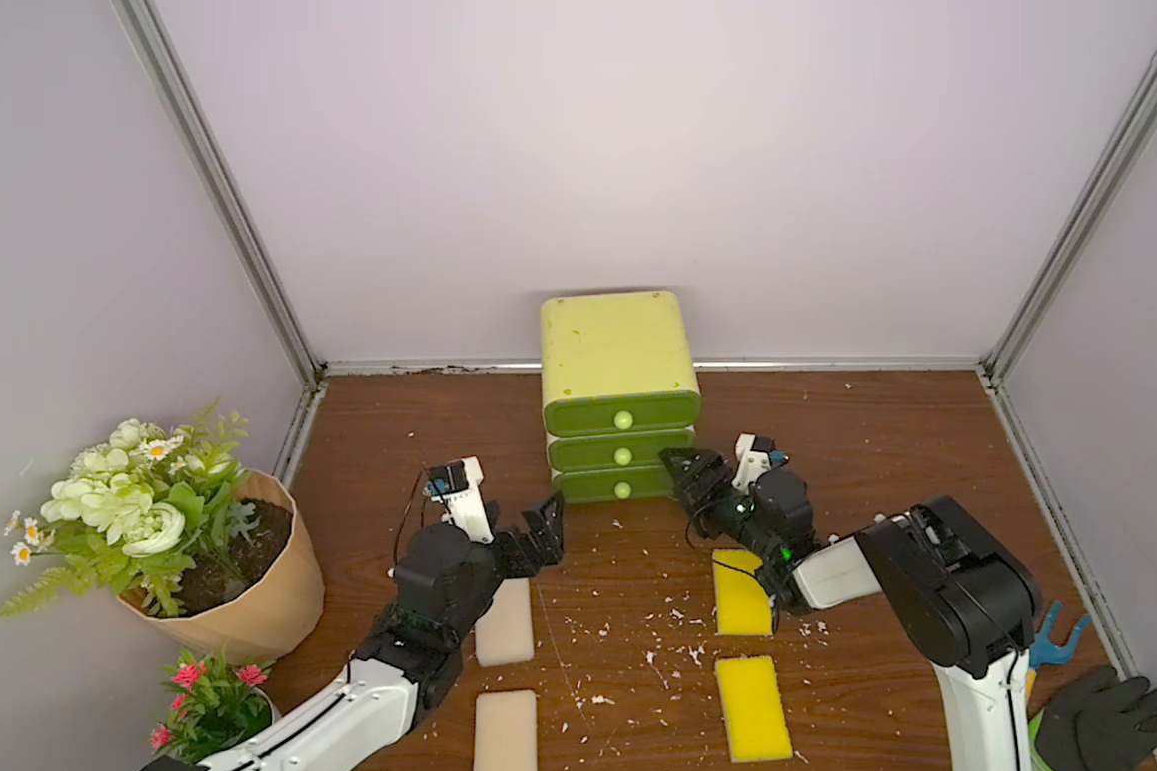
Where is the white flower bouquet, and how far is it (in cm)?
(133, 511), 66.9 cm
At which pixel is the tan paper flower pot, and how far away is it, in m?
(278, 613), 0.792 m
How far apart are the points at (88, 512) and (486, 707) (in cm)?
46.0
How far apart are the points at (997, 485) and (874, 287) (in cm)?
35.5
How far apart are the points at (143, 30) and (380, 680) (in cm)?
77.9
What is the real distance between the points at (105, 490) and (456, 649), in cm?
35.6
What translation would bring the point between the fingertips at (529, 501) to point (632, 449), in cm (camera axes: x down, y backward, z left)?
-5.8, -12.2, -12.5
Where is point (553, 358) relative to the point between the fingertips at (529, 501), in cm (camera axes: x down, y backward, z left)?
-17.8, -9.4, -2.0
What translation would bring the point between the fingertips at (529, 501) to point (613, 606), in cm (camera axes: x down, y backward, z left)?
15.0, -11.2, -10.0
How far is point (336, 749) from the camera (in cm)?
52.5
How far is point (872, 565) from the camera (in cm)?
62.0
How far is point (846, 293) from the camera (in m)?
1.14
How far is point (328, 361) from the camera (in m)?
1.29
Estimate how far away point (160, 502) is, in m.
0.69
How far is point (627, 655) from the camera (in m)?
0.92
